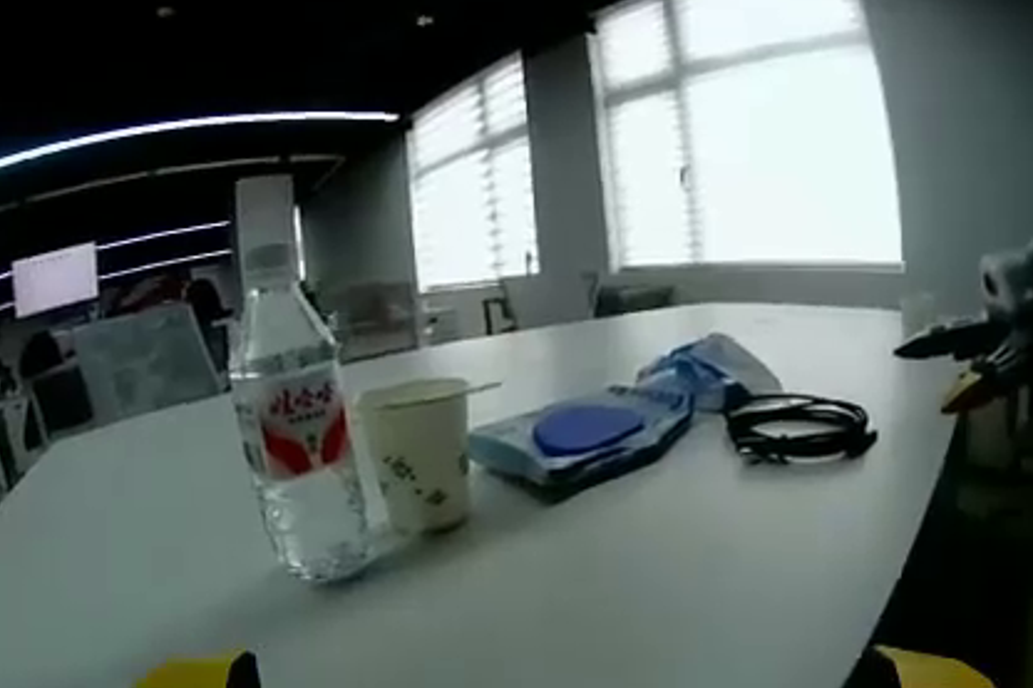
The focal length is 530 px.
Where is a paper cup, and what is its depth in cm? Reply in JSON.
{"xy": [415, 423], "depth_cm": 28.2}
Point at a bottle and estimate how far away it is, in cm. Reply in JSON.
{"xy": [289, 398], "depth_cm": 22.1}
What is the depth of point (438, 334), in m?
3.56
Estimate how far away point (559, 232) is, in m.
3.44
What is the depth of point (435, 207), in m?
4.45
